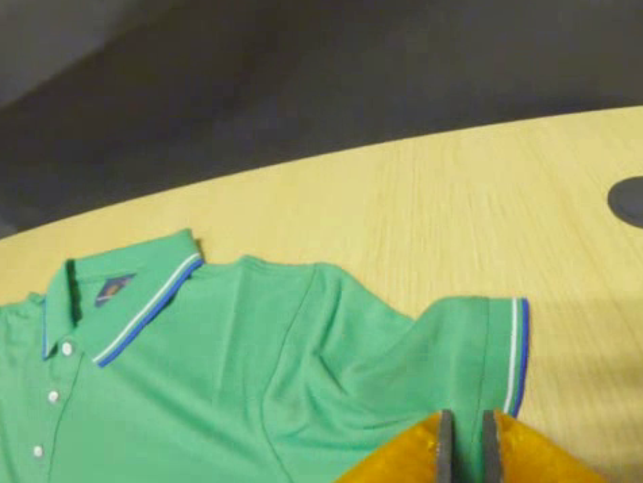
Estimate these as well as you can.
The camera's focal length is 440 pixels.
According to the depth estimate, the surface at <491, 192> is 237 mm from the camera.
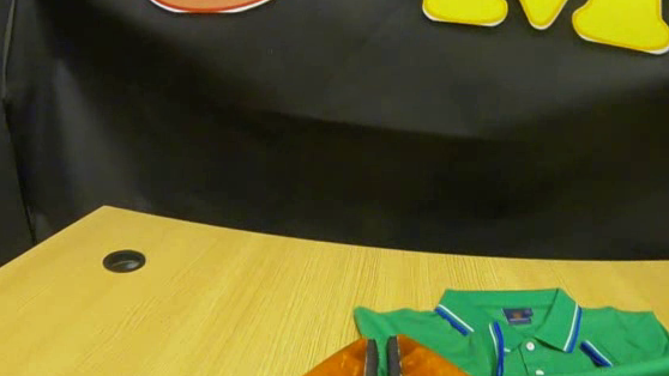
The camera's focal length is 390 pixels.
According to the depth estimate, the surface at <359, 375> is 104 mm from the camera.
